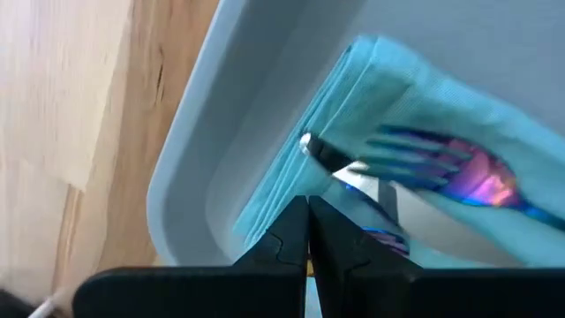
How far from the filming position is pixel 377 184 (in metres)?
0.116

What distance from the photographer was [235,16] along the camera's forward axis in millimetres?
91

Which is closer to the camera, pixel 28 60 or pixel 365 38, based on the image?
pixel 365 38

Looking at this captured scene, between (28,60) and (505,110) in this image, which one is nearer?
(505,110)

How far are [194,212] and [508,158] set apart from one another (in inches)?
5.28

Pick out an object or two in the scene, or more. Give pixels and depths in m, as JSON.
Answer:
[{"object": "cloth", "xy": [353, 97], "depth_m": 0.096}]

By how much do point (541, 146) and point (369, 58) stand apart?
0.070 m

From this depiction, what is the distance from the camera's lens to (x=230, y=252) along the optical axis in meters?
0.158

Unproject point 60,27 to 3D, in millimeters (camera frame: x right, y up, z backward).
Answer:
(-100, 60, -126)

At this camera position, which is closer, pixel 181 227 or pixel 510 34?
pixel 510 34

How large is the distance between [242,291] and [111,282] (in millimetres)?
16

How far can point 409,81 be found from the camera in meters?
0.090

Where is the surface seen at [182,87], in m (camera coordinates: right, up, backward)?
(-0.046, 0.033, -0.127)

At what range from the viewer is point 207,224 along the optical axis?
14.8cm

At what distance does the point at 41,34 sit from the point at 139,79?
0.164 feet

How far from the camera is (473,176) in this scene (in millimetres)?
109

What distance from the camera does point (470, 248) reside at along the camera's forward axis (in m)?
0.121

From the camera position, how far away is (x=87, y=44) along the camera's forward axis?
0.127 meters
